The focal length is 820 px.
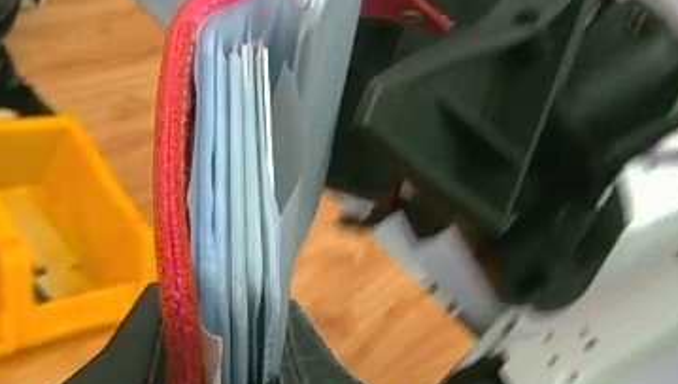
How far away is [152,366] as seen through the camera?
4.03 inches

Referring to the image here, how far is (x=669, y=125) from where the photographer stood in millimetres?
359

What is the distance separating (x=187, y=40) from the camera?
0.117 m

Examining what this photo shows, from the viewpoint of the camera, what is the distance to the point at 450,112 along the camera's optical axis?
236 millimetres

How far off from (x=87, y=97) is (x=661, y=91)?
635 mm

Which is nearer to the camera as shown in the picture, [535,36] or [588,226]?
[535,36]

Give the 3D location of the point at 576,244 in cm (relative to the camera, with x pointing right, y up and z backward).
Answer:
(10.9, -2.5, -39.5)

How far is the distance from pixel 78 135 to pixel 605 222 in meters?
0.440

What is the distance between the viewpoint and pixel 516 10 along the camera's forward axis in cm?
26.2

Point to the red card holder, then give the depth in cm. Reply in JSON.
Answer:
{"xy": [172, 178], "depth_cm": 10.6}

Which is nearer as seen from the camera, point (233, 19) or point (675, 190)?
point (233, 19)

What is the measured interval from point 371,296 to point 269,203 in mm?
767

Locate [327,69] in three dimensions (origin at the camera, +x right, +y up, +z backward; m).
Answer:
(-0.003, 0.024, -0.161)

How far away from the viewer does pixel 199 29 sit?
0.119 m

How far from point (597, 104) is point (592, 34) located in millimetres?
29

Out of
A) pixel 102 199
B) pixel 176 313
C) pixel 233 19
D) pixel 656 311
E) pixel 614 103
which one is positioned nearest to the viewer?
pixel 176 313

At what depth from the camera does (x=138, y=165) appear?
31.84 inches

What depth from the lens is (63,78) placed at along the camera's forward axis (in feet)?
2.746
